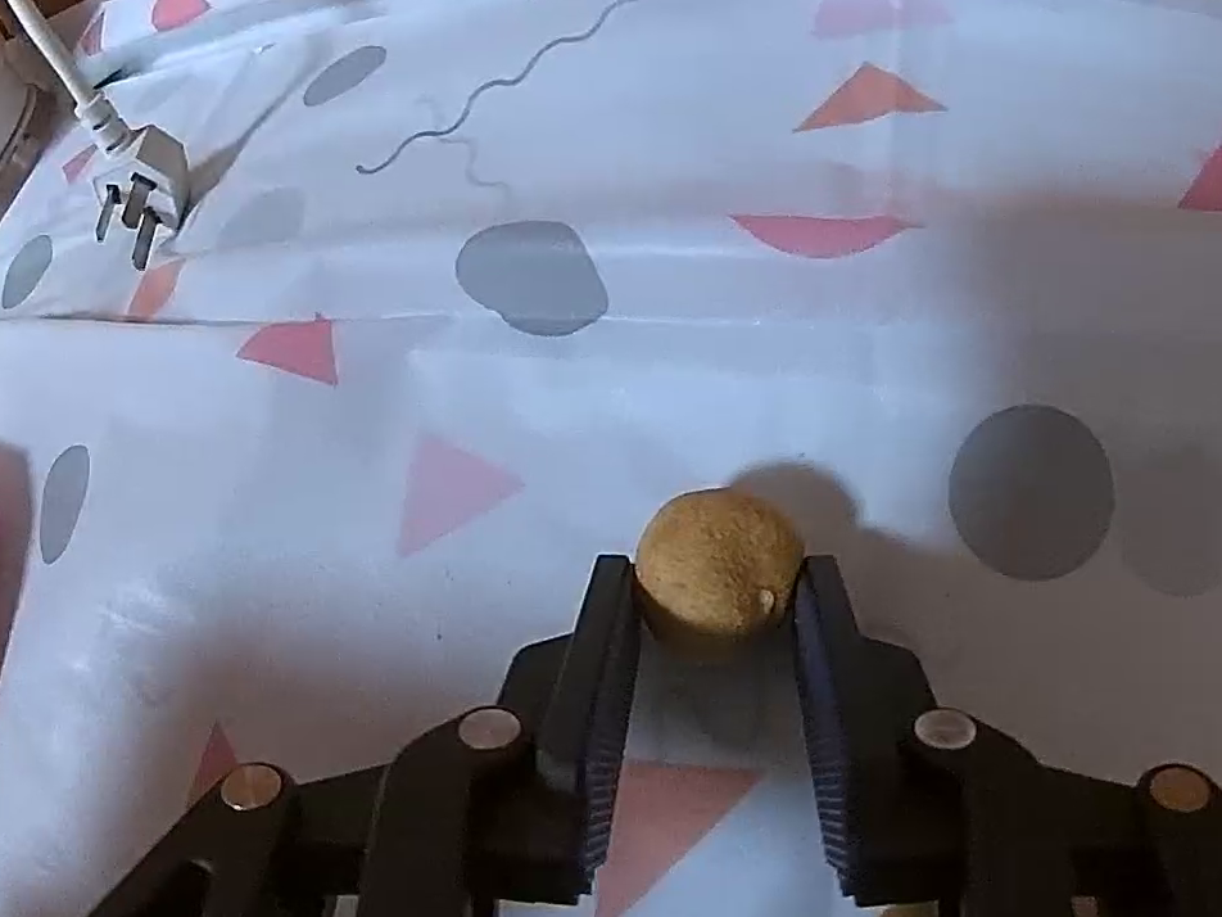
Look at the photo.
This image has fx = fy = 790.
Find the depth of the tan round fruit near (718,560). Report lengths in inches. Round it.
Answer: 4in
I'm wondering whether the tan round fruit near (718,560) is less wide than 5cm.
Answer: Yes
